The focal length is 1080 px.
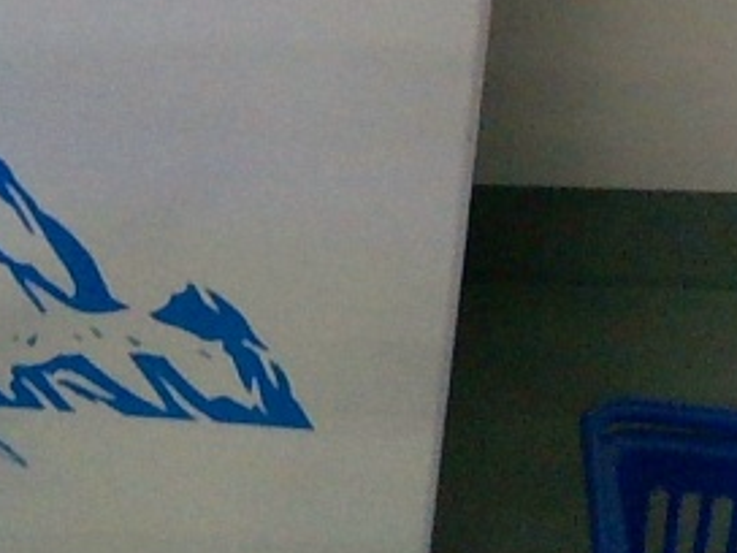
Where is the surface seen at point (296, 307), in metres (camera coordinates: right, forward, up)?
(-0.020, 0.305, -0.008)

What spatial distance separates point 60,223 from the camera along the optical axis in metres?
0.29

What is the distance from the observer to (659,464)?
585 millimetres

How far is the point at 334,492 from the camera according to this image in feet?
1.14

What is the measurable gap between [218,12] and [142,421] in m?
0.14

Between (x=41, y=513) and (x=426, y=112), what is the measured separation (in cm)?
18.5

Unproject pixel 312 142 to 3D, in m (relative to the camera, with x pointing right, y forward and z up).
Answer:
(-0.014, 0.273, 0.034)

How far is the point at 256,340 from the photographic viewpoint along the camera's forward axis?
311 millimetres

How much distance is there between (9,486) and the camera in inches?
13.46

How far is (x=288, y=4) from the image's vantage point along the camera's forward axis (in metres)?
0.25

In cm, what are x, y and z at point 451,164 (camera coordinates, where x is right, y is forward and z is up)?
(2.1, 27.8, 2.9)

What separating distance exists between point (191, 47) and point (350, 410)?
0.408 feet

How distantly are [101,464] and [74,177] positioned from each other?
4.06 inches

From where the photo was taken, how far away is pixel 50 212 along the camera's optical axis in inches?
11.20

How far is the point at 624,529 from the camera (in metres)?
0.54

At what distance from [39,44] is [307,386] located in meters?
0.13

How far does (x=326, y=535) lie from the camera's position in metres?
0.36
